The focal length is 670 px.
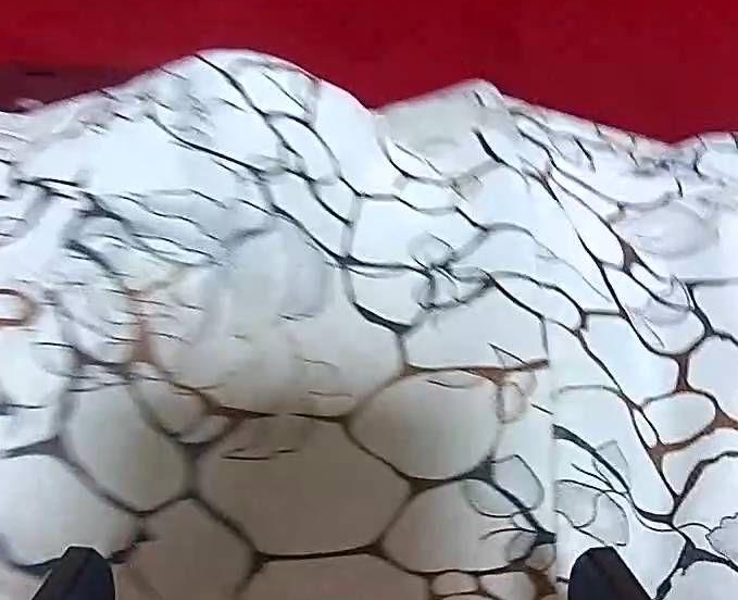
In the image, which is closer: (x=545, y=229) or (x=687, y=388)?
(x=687, y=388)

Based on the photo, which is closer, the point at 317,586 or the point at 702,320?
the point at 317,586

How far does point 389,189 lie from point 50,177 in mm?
106

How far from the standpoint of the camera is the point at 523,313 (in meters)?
0.203

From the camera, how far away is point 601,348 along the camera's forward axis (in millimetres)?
205

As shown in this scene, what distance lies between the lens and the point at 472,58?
36.5 centimetres

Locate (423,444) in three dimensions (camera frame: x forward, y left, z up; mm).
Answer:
(174, -15, -38)

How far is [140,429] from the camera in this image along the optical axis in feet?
0.520

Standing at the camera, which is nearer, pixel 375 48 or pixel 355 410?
pixel 355 410

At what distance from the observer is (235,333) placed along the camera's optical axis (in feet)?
0.609

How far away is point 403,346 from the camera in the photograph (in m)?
0.192

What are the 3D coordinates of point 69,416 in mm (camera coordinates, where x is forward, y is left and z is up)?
(148, 72, -27)

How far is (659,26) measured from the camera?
354 millimetres

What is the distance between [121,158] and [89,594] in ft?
0.441

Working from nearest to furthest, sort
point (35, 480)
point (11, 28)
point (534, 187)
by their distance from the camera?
point (35, 480), point (534, 187), point (11, 28)

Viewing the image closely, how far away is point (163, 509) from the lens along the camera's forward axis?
0.150 meters

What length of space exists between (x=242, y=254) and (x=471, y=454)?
87mm

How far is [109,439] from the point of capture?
0.498ft

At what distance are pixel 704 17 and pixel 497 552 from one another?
0.357 m

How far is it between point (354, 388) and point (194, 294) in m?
0.052

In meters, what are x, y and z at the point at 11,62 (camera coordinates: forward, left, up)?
(0.357, 0.219, 0.155)

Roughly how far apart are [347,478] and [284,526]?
0.021 m

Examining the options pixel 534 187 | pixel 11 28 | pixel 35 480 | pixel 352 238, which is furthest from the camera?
pixel 11 28
